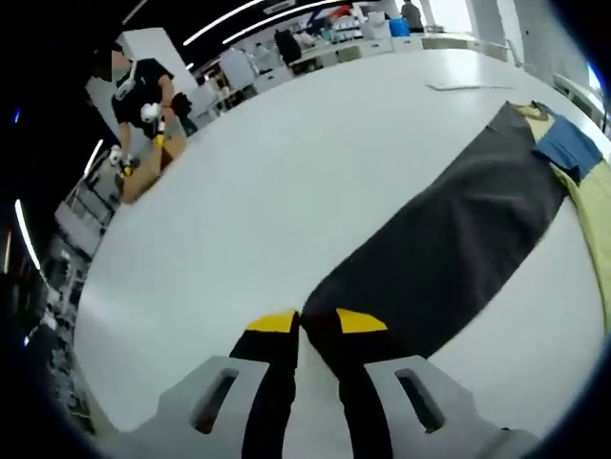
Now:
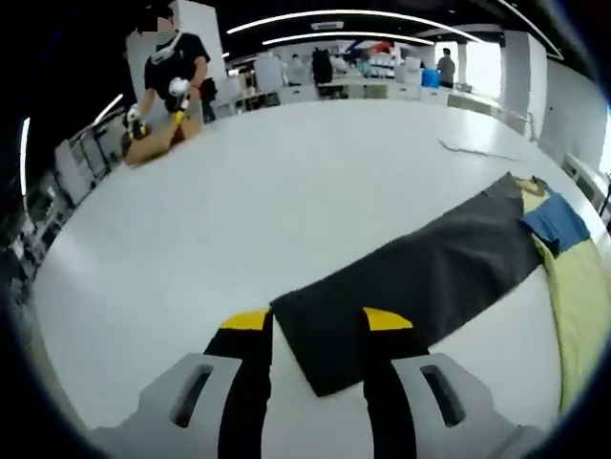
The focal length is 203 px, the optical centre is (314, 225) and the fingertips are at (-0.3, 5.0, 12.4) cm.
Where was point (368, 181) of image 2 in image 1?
[364, 145]
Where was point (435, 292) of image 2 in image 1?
[466, 252]
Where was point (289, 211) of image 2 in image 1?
[290, 200]
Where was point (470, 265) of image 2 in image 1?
[493, 212]
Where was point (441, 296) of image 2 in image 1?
[473, 256]
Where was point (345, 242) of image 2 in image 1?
[357, 217]
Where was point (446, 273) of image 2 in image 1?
[471, 227]
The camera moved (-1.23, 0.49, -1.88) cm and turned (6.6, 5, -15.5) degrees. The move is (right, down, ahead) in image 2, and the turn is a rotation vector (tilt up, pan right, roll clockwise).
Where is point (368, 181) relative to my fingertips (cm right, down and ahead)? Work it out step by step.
Match in image 1: (364, 145)
Lens distortion: small
With the camera's turn undone = (364, 145) rotated by (-6.6, -5, 15.5) degrees = (360, 185)
Parallax in x = 360 - 368 = -8 px, too small to triangulate
Depth by eye ≈ 28.1 cm
Right of the camera ≈ 7.7 cm
Down from the camera ≈ -6.4 cm
From the fingertips = (right, down, depth) - fingertips = (7.7, -6.4, 28.1) - (-0.3, 5.0, 12.4) = (8.0, -11.4, 15.7) cm
Would closing now pinch that exact spot? no
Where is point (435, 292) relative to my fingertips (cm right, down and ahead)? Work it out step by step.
Match in image 1: (466, 252)
Lens distortion: large, but it mostly cancels out here
With the camera's turn undone = (466, 252) rotated by (-6.6, -5, 15.5) degrees = (429, 311)
Parallax in y = 311 - 292 = 19 px
Pixels from centre = 311 - 225 = 86 px
Depth = (focal length * move down - pixels from centre * move ahead) / parallax = (203 * 0.49 - 86 * (-1.88)) / 19 = (99.47 - (-161.68)) / 19 = 261.15 / 19 = 13.7 cm
Right of the camera ≈ 9.8 cm
Down from the camera ≈ 5.4 cm
From the fingertips = (right, down, depth) - fingertips = (9.8, 5.4, 13.7) - (-0.3, 5.0, 12.4) = (10.1, 0.4, 1.3) cm
Would closing now pinch that exact spot? no
